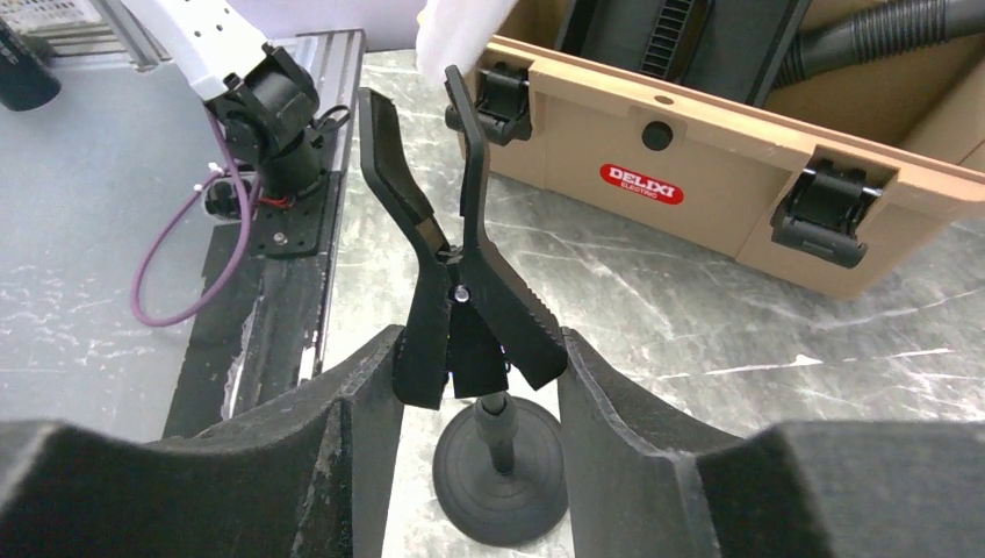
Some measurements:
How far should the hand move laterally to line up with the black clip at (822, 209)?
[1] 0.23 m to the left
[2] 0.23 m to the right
[2] 0.23 m to the right
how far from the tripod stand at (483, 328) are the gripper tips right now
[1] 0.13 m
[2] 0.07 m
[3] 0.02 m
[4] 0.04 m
[3] 0.02 m
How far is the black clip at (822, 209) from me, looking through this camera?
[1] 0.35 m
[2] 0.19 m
[1] 0.35 m
